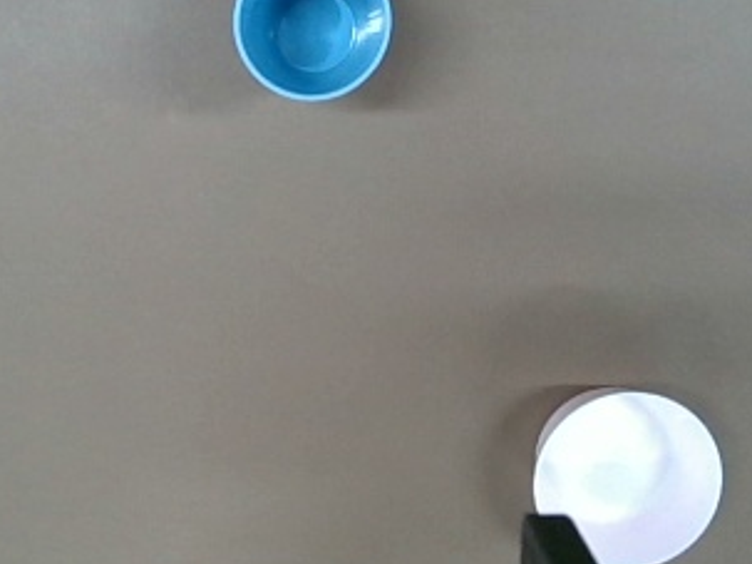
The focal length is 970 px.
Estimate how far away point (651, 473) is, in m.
0.643
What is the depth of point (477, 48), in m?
0.611
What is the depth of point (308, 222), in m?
0.628
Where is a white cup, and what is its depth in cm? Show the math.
Location: (629, 480)
Opposite edges: (556, 410), (698, 535)
Apparent size = √((698 - 556)² + (535 - 410)²) = 189 px
Physical size ≈ 12.7 cm
Depth = focal length · physical size / apparent size = 970 · 12.7 / 189 = 65.2 cm
